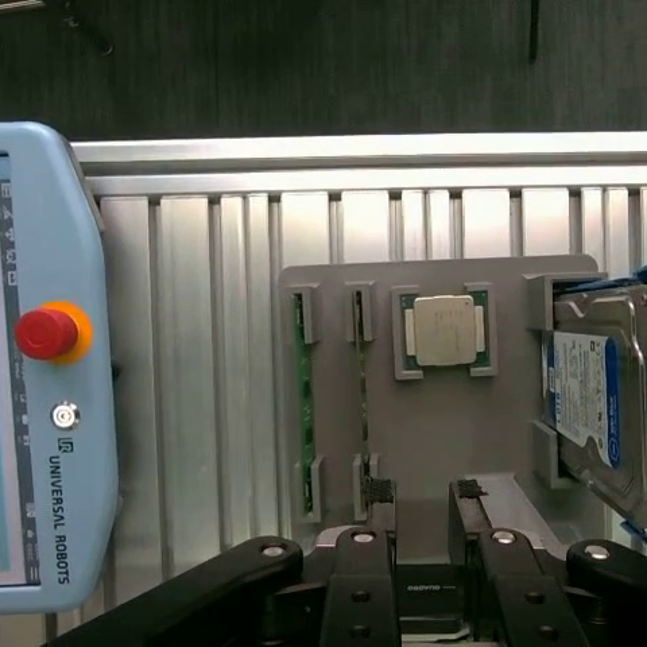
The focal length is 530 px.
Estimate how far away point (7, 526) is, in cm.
32.3
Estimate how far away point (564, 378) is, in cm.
30.0
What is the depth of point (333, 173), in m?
0.351
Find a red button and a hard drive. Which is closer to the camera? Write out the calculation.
Red button: at (46, 330), depth ≈ 29.1 cm
Hard drive: at (631, 353), depth ≈ 21.5 cm
Compare the depths: 21.5 < 29.1
Closer: hard drive
